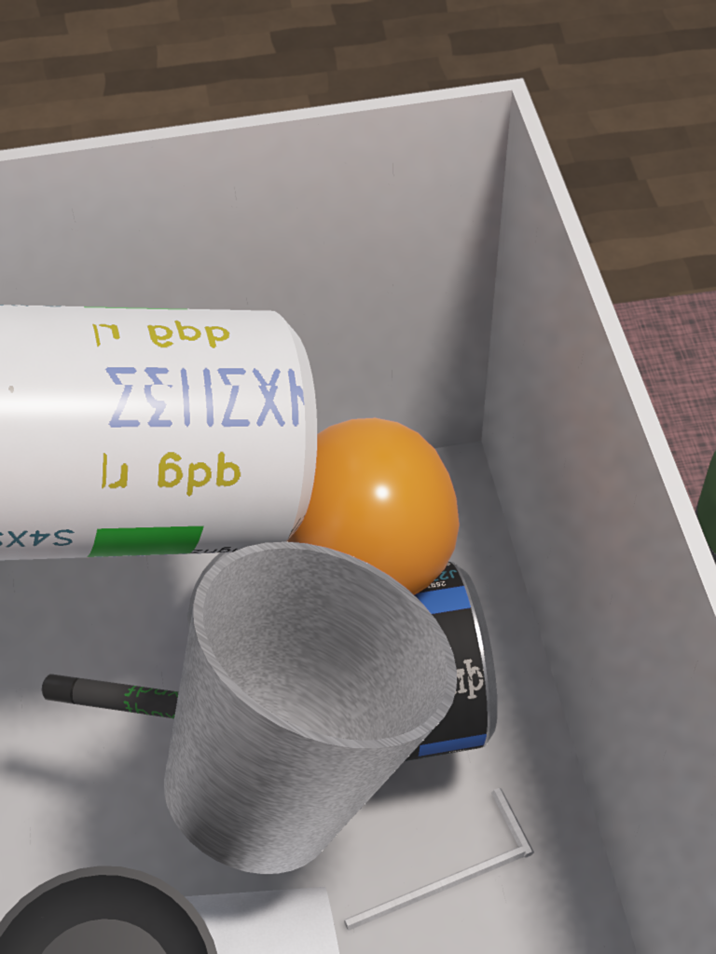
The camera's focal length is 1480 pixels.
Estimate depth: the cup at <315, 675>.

51 cm

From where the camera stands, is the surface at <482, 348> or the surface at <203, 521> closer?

The surface at <203, 521>

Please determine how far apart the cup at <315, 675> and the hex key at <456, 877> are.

14 cm

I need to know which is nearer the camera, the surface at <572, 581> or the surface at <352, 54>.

The surface at <572, 581>

